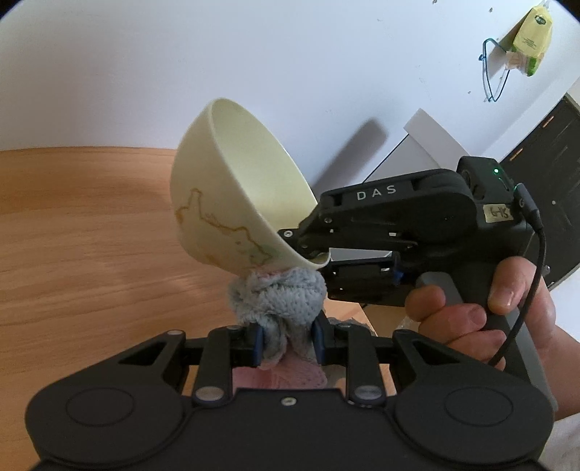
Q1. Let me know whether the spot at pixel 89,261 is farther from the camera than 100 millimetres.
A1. yes

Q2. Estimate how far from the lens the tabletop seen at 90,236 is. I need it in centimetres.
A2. It's 23.9 centimetres away.

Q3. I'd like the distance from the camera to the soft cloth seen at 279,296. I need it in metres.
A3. Looks like 0.119 metres.

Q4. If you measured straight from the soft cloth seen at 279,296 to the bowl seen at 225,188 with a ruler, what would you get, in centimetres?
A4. 5.3 centimetres or so.

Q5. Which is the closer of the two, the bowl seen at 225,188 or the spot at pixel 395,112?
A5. The bowl seen at 225,188 is closest.

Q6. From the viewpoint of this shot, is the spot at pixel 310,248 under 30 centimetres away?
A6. yes

